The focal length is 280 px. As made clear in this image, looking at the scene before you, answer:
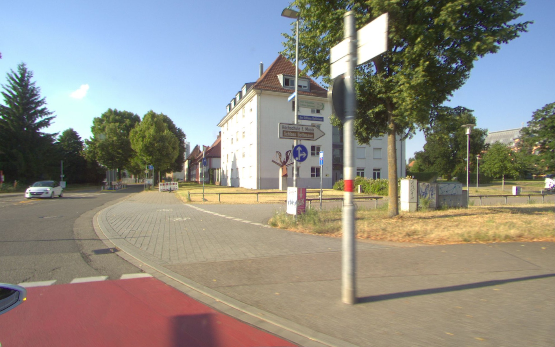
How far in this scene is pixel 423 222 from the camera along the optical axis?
370 inches

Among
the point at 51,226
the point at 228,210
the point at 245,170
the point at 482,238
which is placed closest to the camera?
the point at 482,238

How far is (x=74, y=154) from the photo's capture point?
63.2 meters

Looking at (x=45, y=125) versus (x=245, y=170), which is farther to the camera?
(x=45, y=125)

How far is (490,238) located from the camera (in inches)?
265

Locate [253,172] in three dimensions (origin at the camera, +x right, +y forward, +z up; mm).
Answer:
(-2968, 35325, 718)

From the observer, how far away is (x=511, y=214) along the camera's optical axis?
1122 cm

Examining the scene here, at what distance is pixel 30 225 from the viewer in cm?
930

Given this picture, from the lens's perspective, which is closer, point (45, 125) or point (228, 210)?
point (228, 210)

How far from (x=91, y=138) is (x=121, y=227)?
56.8 m

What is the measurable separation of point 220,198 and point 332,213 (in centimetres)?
1091

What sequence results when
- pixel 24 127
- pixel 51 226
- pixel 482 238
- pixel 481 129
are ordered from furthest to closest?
pixel 481 129 > pixel 24 127 > pixel 51 226 > pixel 482 238

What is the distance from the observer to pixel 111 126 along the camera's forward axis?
6051cm

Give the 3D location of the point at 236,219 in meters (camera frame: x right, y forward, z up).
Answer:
(-1.61, 11.01, -1.51)

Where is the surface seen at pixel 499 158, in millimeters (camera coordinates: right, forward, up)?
(25329, 32403, 2216)

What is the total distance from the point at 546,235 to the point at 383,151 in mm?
35637

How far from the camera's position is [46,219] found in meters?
10.7

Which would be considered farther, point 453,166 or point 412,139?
point 453,166

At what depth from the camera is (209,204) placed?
17537 mm

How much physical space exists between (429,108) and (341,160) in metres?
32.0

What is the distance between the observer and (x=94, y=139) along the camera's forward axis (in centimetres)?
5576

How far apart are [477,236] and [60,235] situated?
424 inches

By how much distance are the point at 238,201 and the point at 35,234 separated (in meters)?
12.6
